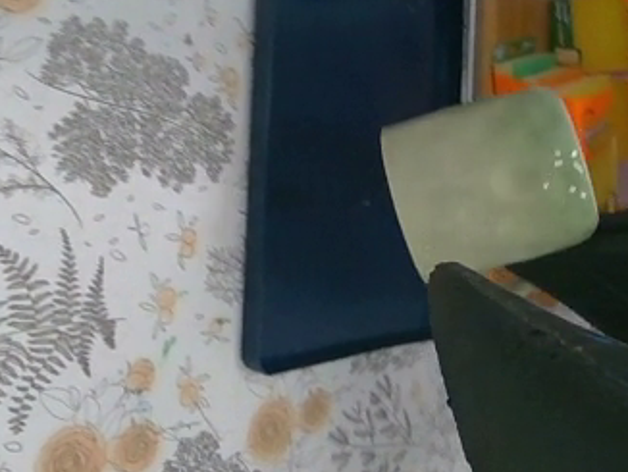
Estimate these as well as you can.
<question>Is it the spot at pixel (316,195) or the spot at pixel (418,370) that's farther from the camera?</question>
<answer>Ranking the spot at pixel (316,195) and the spot at pixel (418,370) by depth, the farther comes out as the spot at pixel (418,370).</answer>
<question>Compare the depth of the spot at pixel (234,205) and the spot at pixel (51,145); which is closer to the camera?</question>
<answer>Between the spot at pixel (234,205) and the spot at pixel (51,145), the lens is nearest to the spot at pixel (51,145).</answer>
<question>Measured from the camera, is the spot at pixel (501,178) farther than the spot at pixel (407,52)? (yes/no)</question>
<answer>No.</answer>
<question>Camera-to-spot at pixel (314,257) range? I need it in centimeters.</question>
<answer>The estimated depth of the spot at pixel (314,257) from the camera is 50.2 centimeters.</answer>
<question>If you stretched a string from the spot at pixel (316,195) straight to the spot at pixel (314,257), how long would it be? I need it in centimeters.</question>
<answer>The straight-line distance between the spot at pixel (316,195) and the spot at pixel (314,257) is 4.0 centimeters.</answer>
